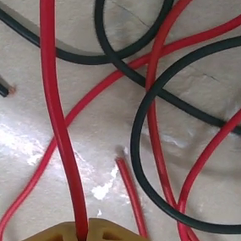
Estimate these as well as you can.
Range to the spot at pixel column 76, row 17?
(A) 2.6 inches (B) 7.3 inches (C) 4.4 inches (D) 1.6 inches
C
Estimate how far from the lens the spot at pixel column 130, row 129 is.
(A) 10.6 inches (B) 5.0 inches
B
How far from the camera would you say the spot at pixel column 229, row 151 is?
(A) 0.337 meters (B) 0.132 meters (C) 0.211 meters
B
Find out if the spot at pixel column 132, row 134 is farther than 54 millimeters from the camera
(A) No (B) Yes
B
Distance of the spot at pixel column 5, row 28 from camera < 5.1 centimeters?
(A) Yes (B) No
B
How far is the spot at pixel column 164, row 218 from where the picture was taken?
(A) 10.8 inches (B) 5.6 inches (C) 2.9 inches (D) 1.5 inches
B
